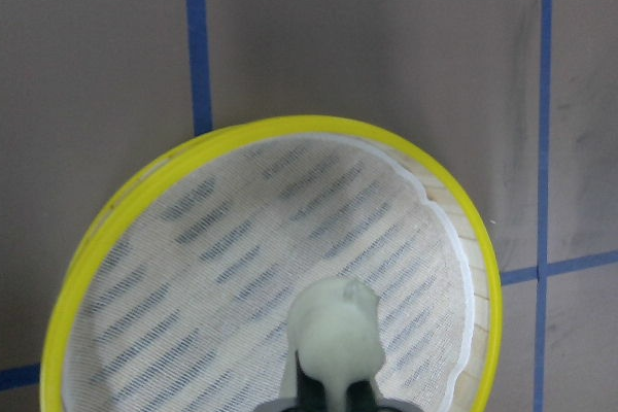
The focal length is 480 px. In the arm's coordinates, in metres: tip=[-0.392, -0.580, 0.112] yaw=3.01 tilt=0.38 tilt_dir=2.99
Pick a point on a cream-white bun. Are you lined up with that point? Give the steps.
Cream-white bun: at (334, 333)
Spot straight below the gripper: (246, 298)
Error right in the image ≈ -0.003 m
Error up in the image ≈ 0.020 m, ignoring height (the point only appears below the landing spot because of the viewpoint)
Image right, in the arm's axes = (cos(yaw), sin(yaw)) = (cos(3.01), sin(3.01)) = (-0.991, 0.131)
Image up, in the arm's axes = (-sin(yaw), cos(yaw)) = (-0.131, -0.991)
Move = error right × image right + error up × image up = -0.003 × (-0.991, 0.131) + 0.020 × (-0.131, -0.991) = (0.000, -0.020) m
Goal = tip + move = (-0.392, -0.580) + (0.000, -0.020) = (-0.392, -0.600) m
Length of the move = √(0.000² + (-0.020)²) = 0.02000 m
Lined up (within 0.02 m)? 0.02000 ≥ 0.02, so no
